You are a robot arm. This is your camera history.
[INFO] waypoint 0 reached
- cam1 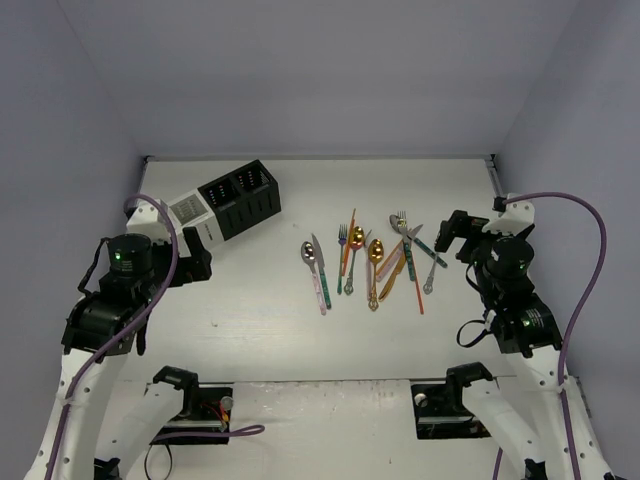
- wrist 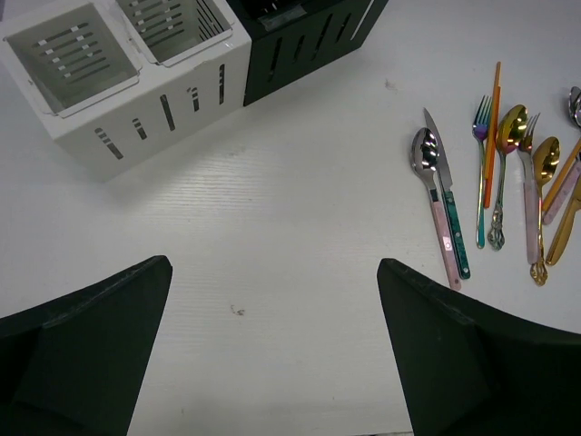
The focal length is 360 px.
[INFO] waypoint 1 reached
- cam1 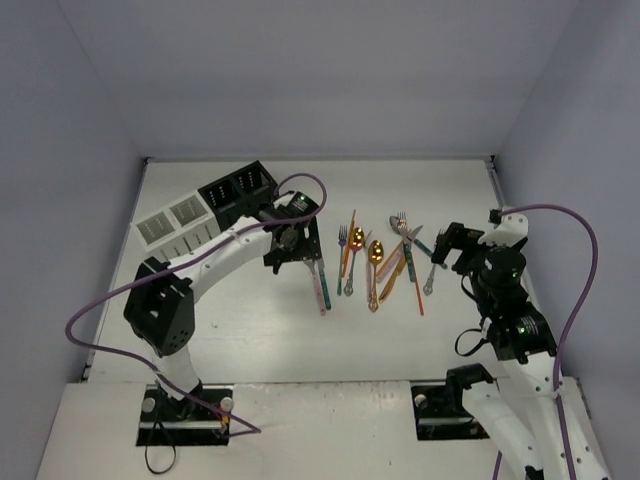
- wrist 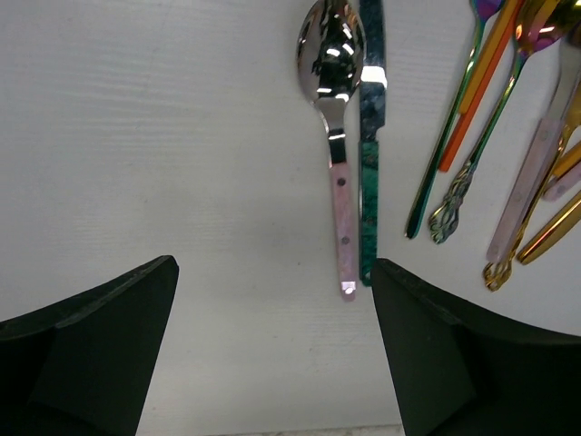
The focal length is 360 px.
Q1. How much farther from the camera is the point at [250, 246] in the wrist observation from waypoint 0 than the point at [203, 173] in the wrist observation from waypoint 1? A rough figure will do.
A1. 176 mm

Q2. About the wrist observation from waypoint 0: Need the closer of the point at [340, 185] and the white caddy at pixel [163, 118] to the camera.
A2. The white caddy at pixel [163, 118]

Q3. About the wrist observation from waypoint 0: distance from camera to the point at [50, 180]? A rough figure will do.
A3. Around 385 mm

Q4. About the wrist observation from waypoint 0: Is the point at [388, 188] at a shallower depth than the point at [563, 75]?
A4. Yes

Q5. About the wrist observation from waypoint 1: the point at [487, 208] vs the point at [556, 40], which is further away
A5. The point at [487, 208]

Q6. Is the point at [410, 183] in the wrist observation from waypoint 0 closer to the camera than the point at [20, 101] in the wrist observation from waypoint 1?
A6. No

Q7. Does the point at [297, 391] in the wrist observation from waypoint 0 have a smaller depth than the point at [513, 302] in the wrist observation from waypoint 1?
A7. No

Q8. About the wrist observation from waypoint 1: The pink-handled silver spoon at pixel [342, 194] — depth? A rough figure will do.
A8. Around 243 mm

